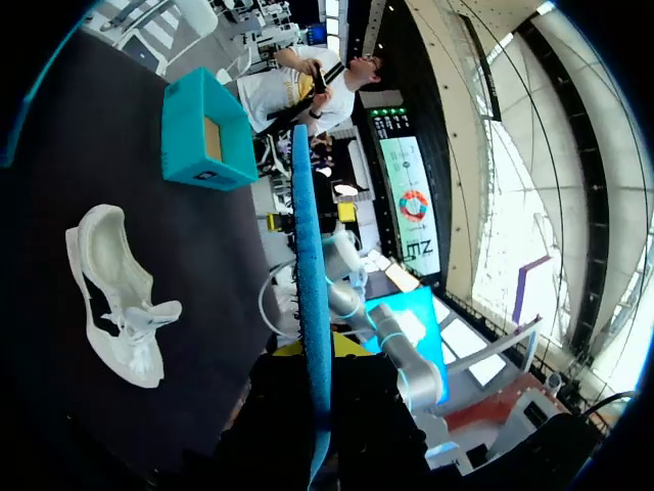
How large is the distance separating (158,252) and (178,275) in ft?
0.26

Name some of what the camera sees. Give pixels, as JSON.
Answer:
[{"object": "insole", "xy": [311, 286]}]

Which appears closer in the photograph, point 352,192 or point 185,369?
point 185,369

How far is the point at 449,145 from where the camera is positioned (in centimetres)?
484.3

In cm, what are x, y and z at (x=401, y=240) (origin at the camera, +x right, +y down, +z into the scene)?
(254.6, -31.9, 694.0)

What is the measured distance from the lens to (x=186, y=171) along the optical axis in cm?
40.8

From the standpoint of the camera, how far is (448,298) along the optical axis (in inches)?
232.59

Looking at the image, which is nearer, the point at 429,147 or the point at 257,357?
the point at 257,357

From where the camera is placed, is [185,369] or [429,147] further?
[429,147]

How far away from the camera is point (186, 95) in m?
0.35

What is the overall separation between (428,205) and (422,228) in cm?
83.3

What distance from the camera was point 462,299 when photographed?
546.5 cm

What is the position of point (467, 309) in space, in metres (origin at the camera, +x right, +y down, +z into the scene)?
(3.963, 1.640, 4.917)

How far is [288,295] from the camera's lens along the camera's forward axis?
125.6 centimetres

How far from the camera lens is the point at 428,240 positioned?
678.9 centimetres

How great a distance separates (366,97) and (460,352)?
7725 millimetres

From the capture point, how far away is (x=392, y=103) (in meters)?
6.04

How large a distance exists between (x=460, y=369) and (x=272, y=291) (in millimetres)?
1899
